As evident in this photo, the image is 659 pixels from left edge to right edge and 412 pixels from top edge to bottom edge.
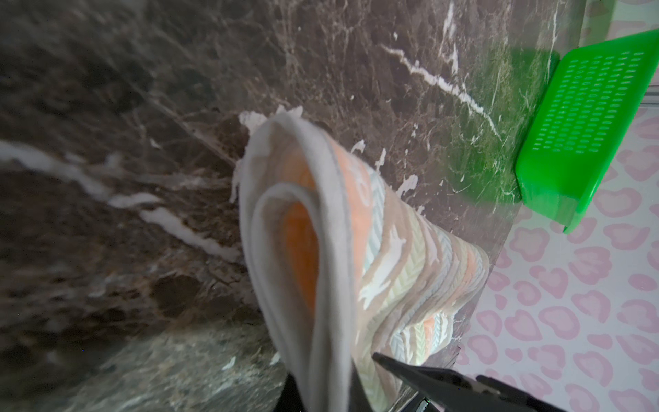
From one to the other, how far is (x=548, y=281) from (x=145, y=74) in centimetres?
86.7

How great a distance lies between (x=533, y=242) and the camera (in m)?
0.63

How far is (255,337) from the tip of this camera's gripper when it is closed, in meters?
0.04

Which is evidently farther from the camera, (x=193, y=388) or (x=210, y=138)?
(x=193, y=388)

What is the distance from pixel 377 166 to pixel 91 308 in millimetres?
138

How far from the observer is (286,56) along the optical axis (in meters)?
0.09

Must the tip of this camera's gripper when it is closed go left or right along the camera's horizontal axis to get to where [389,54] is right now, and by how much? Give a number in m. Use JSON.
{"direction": "right", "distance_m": 0.037}

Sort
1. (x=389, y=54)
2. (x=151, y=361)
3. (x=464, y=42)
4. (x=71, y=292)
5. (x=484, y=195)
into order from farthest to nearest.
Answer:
1. (x=484, y=195)
2. (x=464, y=42)
3. (x=389, y=54)
4. (x=151, y=361)
5. (x=71, y=292)

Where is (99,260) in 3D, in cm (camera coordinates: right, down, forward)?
(-6.5, 1.5, 6.8)

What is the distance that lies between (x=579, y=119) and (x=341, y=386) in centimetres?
47.4

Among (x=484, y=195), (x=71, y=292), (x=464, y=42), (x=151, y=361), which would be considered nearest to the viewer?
(x=71, y=292)

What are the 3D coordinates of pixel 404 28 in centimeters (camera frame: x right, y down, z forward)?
(4.4, -8.7, 12.1)

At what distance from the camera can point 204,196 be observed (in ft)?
0.27

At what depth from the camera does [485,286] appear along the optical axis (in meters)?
0.69

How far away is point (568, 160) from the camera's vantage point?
1.069ft

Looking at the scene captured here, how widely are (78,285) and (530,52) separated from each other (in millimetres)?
418

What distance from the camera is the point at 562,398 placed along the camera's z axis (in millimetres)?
555

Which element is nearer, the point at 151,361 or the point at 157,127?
the point at 157,127

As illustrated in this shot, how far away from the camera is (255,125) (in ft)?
0.28

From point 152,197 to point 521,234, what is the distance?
33.59 inches

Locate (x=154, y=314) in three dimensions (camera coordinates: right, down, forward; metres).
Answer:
(-0.060, 0.037, 0.083)

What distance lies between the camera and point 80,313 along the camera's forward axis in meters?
0.07

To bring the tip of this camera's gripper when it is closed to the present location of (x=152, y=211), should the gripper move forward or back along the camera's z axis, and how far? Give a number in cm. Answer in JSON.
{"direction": "back", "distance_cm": 2.1}

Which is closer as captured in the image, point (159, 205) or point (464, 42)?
point (159, 205)

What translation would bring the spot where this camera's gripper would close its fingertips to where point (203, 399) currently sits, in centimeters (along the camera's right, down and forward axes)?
(-5.5, 3.5, 1.5)

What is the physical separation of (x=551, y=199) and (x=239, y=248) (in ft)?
1.74

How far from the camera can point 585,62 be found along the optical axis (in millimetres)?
340
